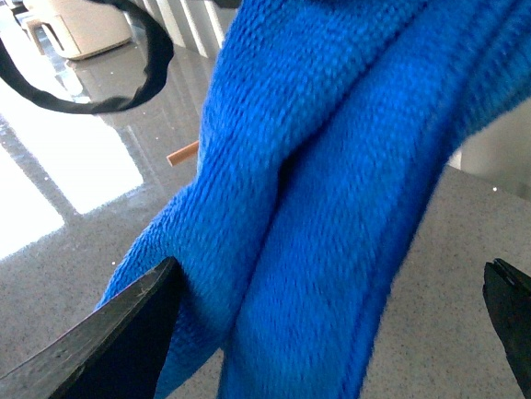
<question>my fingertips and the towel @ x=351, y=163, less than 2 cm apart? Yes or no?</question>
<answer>no</answer>
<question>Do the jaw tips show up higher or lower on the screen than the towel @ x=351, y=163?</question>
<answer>lower</answer>
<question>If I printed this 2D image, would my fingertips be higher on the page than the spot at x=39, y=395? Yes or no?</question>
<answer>yes</answer>
